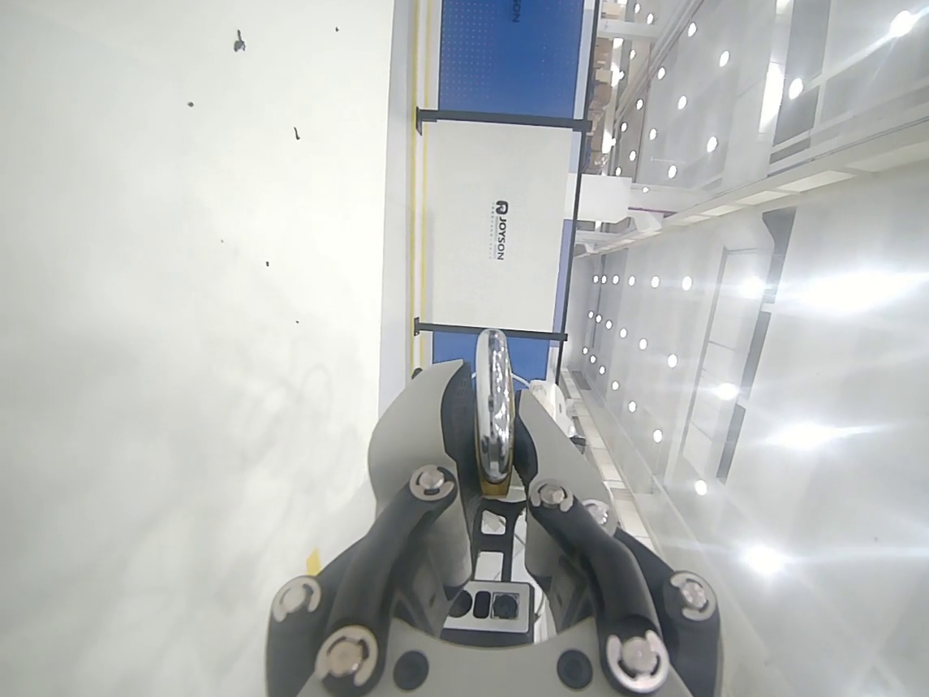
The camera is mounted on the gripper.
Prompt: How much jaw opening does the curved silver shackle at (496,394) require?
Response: The curved silver shackle at (496,394): about 0.011m.

